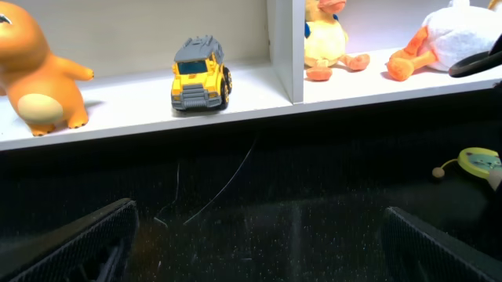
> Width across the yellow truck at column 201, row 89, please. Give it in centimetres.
6.8 centimetres
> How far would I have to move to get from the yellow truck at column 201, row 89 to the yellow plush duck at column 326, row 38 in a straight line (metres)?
0.188 metres
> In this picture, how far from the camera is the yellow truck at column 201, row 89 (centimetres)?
27.7 centimetres
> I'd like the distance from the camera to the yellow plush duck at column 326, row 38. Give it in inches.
13.4 inches
